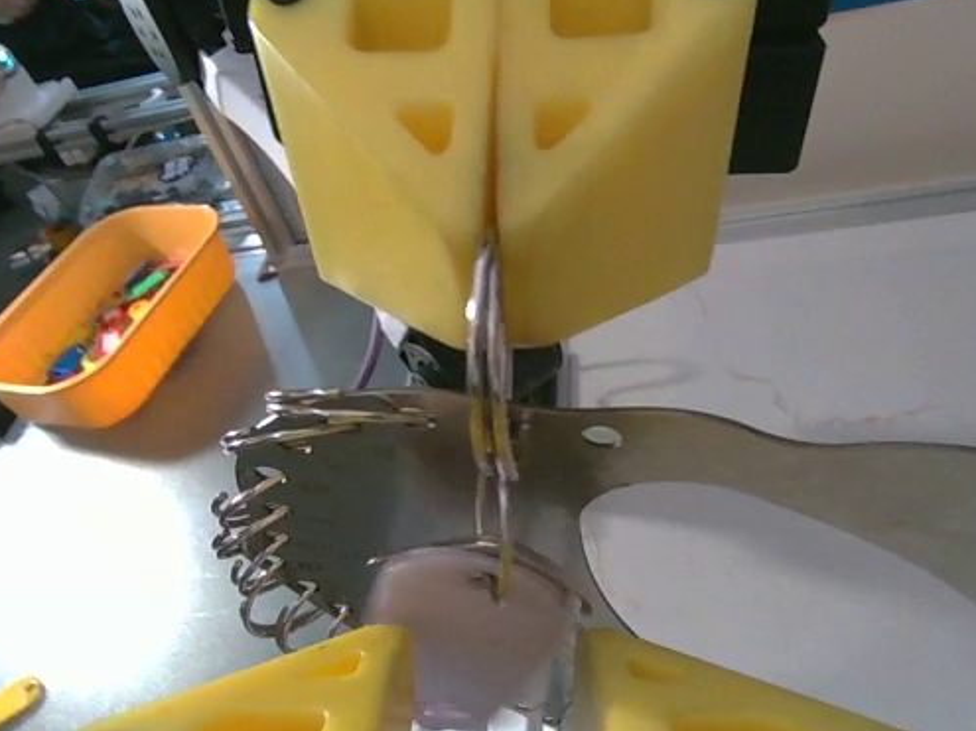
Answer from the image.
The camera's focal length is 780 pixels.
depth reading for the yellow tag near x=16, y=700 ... 485 mm
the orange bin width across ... 247 mm
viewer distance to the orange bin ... 693 mm
